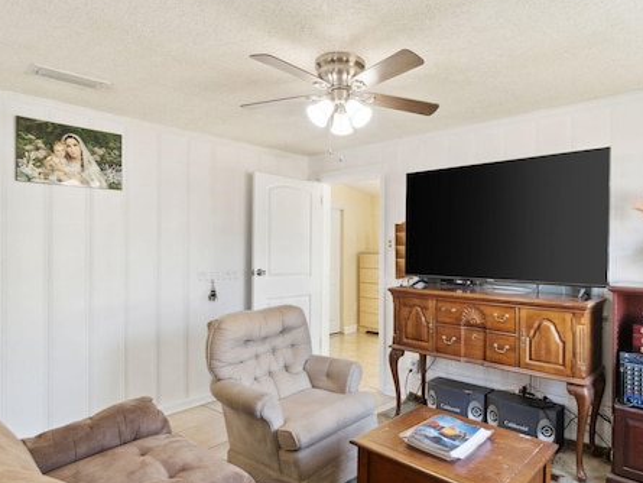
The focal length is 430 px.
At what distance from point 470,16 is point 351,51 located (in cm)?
61

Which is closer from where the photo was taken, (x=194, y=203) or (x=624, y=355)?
(x=624, y=355)

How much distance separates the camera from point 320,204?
15.2 ft

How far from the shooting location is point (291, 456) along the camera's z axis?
7.21 feet

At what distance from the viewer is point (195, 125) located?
3.71 metres

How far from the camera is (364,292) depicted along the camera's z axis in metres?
6.71

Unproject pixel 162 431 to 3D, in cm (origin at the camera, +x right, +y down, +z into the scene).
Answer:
(-75, 91, 216)

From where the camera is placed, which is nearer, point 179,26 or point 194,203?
point 179,26

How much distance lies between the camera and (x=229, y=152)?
4200 mm

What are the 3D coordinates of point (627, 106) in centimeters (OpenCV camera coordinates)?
(202, -89, 262)

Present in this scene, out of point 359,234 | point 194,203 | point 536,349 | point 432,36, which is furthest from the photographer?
point 359,234

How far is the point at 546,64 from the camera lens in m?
2.24

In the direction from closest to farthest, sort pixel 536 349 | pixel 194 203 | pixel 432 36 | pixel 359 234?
pixel 432 36, pixel 536 349, pixel 194 203, pixel 359 234

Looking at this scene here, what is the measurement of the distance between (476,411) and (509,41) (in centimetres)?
242

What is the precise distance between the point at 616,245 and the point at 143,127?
368cm

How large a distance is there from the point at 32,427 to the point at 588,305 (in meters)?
3.72

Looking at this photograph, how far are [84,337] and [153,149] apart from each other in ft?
5.11

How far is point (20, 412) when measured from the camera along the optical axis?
3.14 metres

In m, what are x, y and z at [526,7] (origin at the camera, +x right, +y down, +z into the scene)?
(0.87, -0.99, 1.72)

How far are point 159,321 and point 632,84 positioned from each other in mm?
3874

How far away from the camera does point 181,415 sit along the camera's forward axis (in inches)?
146

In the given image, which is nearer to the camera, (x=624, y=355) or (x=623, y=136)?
(x=624, y=355)

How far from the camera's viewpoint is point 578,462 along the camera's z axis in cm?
235
